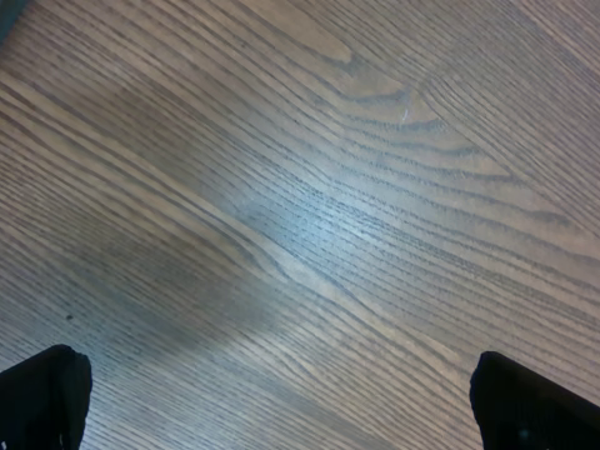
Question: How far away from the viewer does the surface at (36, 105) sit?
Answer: 8.2 inches.

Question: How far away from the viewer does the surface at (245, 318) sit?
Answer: 9.5 inches.

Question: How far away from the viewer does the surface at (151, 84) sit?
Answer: 8.7 inches.

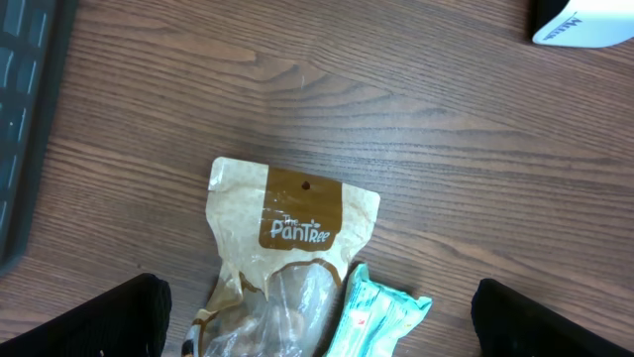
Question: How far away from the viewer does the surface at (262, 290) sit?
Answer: 10.2 inches.

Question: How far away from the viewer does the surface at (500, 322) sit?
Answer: 3.2 inches.

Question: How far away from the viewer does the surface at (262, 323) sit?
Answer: 10.5 inches.

